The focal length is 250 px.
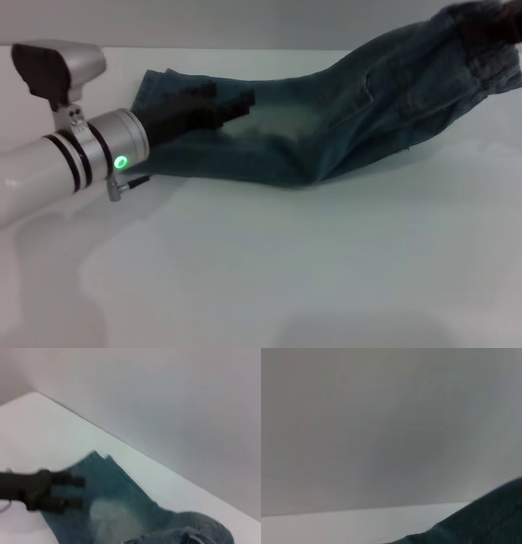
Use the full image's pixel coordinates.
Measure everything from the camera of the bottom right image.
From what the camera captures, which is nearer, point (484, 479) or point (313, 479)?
point (313, 479)

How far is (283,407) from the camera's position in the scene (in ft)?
0.813

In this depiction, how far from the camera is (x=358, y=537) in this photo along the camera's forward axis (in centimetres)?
31.9

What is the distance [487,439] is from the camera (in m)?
0.456

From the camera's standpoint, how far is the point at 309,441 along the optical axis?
280 mm

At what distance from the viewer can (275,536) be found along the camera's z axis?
0.910 ft

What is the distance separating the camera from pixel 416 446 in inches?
14.58

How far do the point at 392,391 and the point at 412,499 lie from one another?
205 mm

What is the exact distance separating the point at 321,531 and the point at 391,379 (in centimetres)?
20.3

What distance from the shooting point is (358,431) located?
30.6cm

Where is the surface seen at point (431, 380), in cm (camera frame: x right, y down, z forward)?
(5.6, -8.6, 32.4)

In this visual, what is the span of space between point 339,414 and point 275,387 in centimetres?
7.1

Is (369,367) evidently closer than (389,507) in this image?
Yes

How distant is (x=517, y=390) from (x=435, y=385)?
0.610 ft

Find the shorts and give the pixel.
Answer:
(489,523)

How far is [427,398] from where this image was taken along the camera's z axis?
13.22 inches

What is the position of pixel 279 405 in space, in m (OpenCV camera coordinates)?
(-0.107, -0.041, 0.245)
